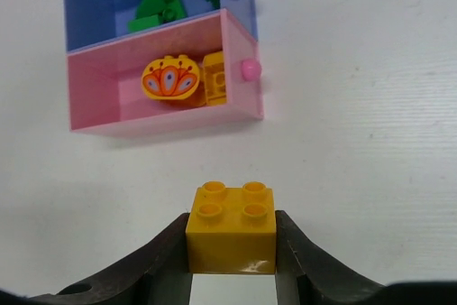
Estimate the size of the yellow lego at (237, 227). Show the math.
Real span ~ 3.1 cm
Edge pixels: (187, 227), (276, 228)
Span in pixels = sqrt((276 - 187)**2 + (228 - 227)**2) = 89 px
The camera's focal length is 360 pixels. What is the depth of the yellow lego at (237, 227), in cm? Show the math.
Depth = focal length * real span / span in pixels = 360 * 3.1 / 89 = 12.5 cm
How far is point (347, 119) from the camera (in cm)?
30.7
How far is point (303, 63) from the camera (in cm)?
32.2
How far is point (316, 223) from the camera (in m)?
0.315
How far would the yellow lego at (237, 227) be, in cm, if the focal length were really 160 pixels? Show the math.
Depth = focal length * real span / span in pixels = 160 * 3.1 / 89 = 5.6 cm
